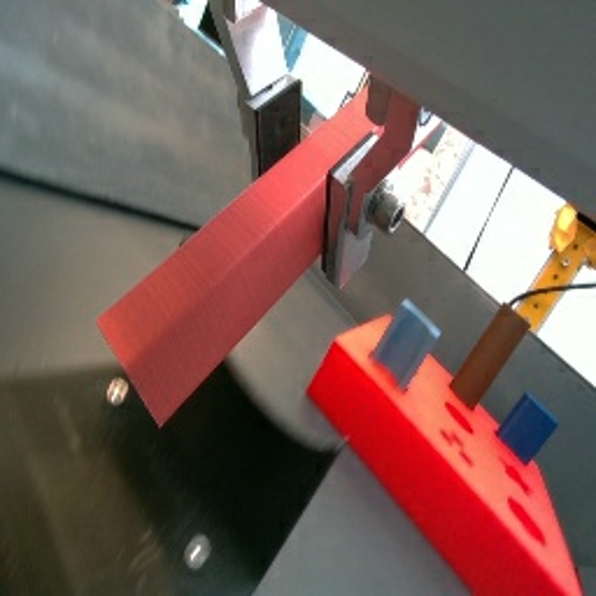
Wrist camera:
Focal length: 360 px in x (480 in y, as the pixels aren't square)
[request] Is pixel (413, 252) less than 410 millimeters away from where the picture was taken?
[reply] Nope.
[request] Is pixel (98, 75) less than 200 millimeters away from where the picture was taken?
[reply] Nope.
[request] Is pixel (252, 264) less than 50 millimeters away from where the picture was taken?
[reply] Nope.
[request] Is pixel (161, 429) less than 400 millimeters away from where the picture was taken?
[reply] Yep.
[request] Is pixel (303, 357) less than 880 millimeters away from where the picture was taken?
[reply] Yep.
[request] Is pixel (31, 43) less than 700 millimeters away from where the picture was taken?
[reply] Yep.
